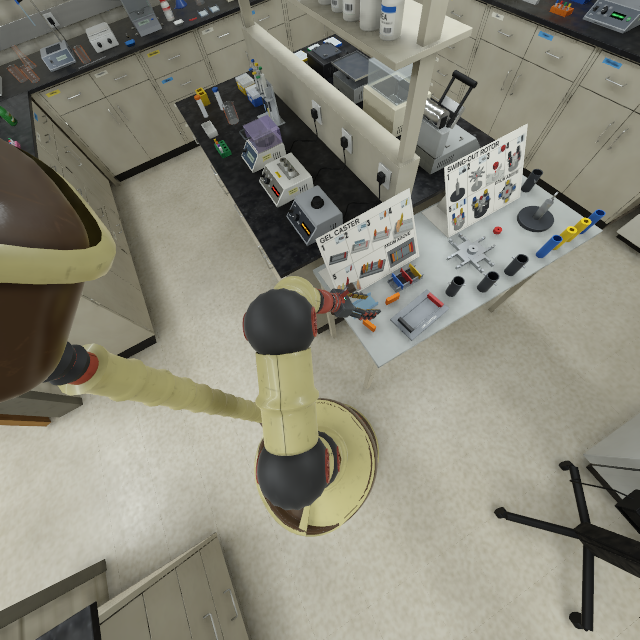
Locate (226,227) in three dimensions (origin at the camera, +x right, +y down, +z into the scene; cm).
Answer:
(-91.4, -90.4, 257.1)

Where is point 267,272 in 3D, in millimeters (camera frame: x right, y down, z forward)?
(-459, -416, 2302)

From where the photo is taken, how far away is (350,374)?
6.127 ft

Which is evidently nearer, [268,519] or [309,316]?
[309,316]

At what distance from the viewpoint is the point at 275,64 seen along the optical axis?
1.518 meters

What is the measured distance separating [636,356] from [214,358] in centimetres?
289.2

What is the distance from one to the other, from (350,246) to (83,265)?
96.3 centimetres

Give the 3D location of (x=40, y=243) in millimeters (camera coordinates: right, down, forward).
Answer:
(-127, -35, 120)

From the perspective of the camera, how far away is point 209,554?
4.428ft

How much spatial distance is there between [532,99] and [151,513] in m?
3.988

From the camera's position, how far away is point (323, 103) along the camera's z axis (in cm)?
127.3

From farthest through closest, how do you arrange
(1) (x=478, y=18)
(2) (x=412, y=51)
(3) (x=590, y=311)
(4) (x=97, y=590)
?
(1) (x=478, y=18) > (3) (x=590, y=311) > (4) (x=97, y=590) > (2) (x=412, y=51)

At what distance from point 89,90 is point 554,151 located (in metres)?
3.968

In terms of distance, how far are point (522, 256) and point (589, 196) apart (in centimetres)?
173.9

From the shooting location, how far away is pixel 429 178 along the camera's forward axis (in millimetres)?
1280

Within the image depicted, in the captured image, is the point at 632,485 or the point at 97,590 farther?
the point at 97,590

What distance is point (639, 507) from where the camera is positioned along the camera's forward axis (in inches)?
40.29

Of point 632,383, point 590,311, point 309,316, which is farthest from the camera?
point 590,311

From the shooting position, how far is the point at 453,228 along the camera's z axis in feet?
3.912

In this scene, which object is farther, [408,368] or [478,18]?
[478,18]

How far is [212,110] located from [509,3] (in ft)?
7.314

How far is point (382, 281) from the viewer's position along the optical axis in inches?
45.67

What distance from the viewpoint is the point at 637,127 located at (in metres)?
1.632
